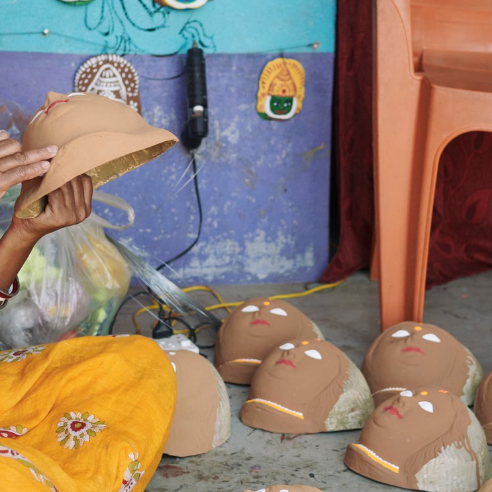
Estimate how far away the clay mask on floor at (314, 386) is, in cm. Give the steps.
Opposite edges: (240, 410), (373, 409)
Physical span ≈ 28.3 cm
Span in the image = sqrt((373 - 240)^2 + (410 - 409)^2) = 133 px
Focal length ≈ 1080 px
Depth = focal length * physical span / span in the image = 1080 * 28.3 / 133 = 229.8 cm
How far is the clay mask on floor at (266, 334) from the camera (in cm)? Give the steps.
Opposite edges: (217, 370), (307, 315)
Physical span ≈ 24.4 cm
Span in the image = sqrt((307 - 217)^2 + (370 - 315)^2) = 105 px
Depth = focal length * physical span / span in the image = 1080 * 24.4 / 105 = 251.0 cm
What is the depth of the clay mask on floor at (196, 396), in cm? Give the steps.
Opposite edges: (189, 350), (184, 456)
Physical span ≈ 21.7 cm
Span in the image = sqrt((189 - 184)^2 + (456 - 350)^2) = 106 px
Depth = focal length * physical span / span in the image = 1080 * 21.7 / 106 = 221.1 cm
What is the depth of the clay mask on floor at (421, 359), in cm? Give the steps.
Opposite edges: (361, 366), (481, 366)
Physical span ≈ 26.5 cm
Span in the image = 481 - 361 = 120 px
Depth = focal length * physical span / span in the image = 1080 * 26.5 / 120 = 238.5 cm
